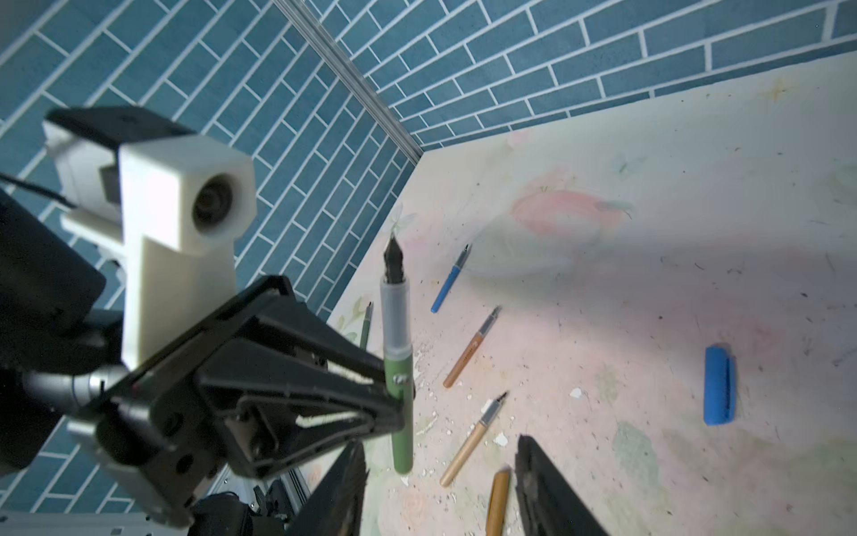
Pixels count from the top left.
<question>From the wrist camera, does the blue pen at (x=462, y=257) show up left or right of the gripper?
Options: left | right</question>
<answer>right</answer>
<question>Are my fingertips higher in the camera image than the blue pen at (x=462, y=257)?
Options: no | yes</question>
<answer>no</answer>
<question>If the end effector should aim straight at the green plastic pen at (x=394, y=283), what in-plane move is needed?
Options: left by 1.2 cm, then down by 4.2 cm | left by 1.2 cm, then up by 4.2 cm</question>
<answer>left by 1.2 cm, then up by 4.2 cm</answer>
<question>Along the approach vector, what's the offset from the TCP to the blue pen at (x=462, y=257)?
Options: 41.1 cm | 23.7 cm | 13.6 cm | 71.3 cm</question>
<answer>41.1 cm</answer>
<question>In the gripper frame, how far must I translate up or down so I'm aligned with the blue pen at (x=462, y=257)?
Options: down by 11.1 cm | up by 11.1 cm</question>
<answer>down by 11.1 cm</answer>
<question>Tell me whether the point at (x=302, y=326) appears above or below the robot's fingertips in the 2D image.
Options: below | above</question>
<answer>above</answer>
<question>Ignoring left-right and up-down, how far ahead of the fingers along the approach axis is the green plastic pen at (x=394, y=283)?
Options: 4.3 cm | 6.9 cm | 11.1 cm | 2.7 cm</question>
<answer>2.7 cm</answer>
